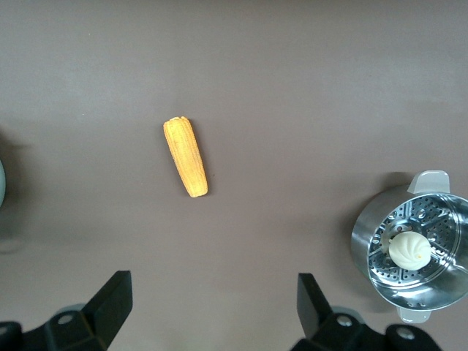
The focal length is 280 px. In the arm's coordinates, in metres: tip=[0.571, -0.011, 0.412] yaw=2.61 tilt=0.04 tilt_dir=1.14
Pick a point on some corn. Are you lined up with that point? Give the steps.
Corn: pixel (178, 128)
Spot straight below the gripper: (227, 174)
Error right in the picture ≈ -0.087 m
Error up in the picture ≈ 0.094 m
Picture right, in the arm's axes = (cos(yaw), sin(yaw)) = (cos(2.61), sin(2.61)) = (-0.862, 0.507)
Picture up, in the arm's axes = (-sin(yaw), cos(yaw)) = (-0.507, -0.862)
Move = error right * picture right + error up * picture up = -0.087 * (-0.862, 0.507) + 0.094 * (-0.507, -0.862) = (0.027, -0.125) m
Goal = tip + move = (0.571, -0.011) + (0.027, -0.125) = (0.598, -0.136) m
Distance to move = sqrt(0.027^2 + (-0.125)^2) = 0.128 m
Lined up (within 0.02 m)? 0.128 >= 0.02, so no
